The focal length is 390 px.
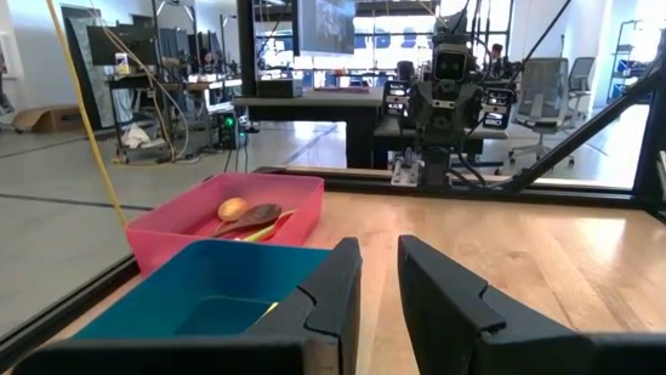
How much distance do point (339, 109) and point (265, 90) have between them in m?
0.230

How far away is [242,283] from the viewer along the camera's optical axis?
427 millimetres

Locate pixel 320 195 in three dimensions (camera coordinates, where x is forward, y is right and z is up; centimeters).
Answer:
(63.4, -1.9, -1.4)

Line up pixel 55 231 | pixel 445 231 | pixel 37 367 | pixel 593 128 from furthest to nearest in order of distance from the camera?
pixel 55 231 > pixel 593 128 > pixel 445 231 > pixel 37 367

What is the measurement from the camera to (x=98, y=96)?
4283mm

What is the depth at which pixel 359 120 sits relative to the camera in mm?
1129

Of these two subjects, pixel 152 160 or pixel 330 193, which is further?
pixel 152 160

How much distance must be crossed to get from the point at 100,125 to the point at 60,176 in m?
0.875

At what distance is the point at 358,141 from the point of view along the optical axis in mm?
1155

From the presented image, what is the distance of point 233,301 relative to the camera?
426mm

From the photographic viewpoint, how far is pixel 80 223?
9.059 feet

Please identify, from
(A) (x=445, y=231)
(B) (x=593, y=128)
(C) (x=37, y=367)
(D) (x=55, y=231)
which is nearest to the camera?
(C) (x=37, y=367)

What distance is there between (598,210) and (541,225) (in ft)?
0.475

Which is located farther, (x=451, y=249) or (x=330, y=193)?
(x=330, y=193)

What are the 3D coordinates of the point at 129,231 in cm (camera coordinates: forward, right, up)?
(46.1, -23.8, -5.1)

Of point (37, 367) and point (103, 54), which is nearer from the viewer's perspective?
point (37, 367)

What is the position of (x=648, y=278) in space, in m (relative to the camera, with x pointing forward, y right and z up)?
(0.460, 0.376, -0.109)

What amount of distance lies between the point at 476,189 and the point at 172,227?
1.731 ft

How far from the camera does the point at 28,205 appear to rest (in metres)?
3.125

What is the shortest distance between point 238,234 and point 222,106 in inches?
161.59

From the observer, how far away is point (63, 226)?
2720 mm

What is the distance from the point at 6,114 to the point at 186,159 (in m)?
2.710

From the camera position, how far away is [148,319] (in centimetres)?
35.5
